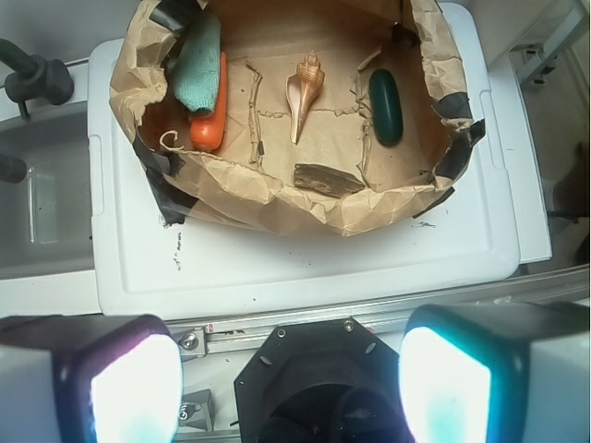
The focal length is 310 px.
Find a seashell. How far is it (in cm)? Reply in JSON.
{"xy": [305, 85], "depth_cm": 28.1}
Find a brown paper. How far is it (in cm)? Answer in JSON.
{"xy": [243, 188], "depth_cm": 17.9}
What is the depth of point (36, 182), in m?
0.310
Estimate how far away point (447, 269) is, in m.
0.286
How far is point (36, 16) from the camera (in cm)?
27.0
